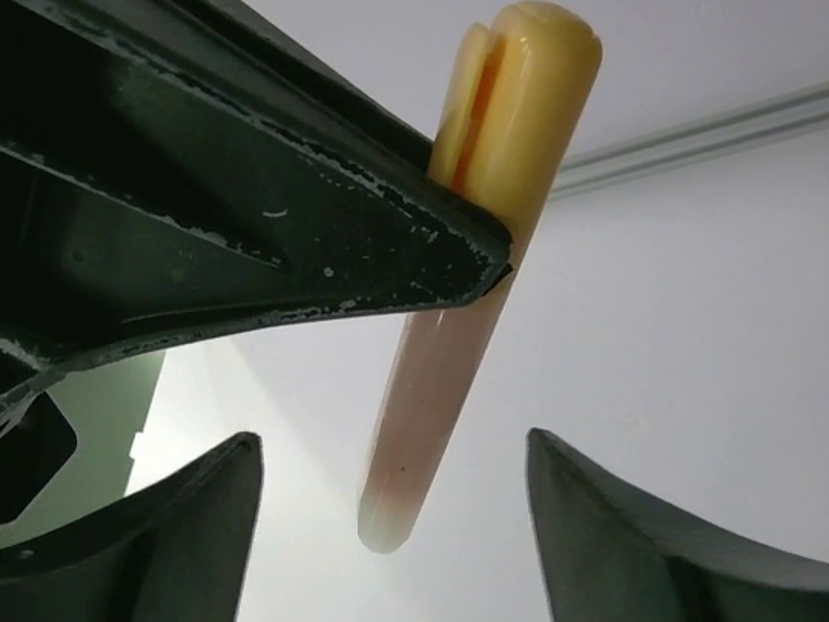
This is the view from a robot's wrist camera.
[request] Does the hand's line of travel pass the orange highlighter at a distance of 4 centimeters or less? Write 1 for yes and 0 for no.
[reply] 0
